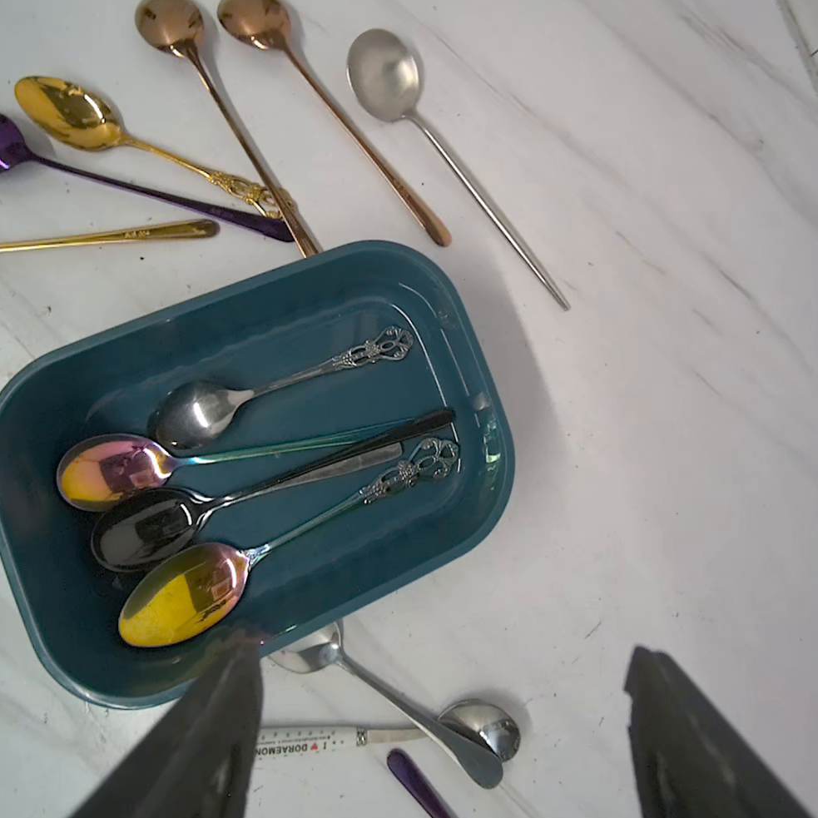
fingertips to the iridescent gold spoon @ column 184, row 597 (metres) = 0.255
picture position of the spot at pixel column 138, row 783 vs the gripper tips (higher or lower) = lower
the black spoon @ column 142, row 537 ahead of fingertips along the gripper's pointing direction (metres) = 0.169
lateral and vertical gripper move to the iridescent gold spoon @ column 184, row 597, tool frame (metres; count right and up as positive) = [-0.140, -0.149]
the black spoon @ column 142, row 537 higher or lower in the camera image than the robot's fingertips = higher
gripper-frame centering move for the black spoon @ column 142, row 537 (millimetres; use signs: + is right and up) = [-165, -126]
